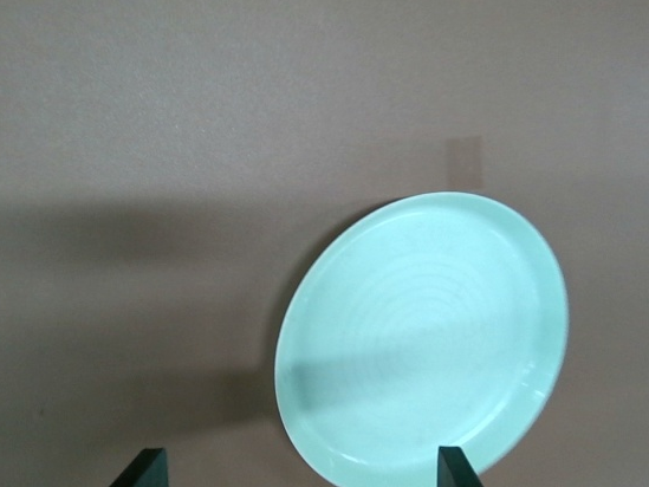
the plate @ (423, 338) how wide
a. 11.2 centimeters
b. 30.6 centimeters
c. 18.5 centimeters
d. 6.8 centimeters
c. 18.5 centimeters
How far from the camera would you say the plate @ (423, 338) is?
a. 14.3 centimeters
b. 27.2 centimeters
b. 27.2 centimeters
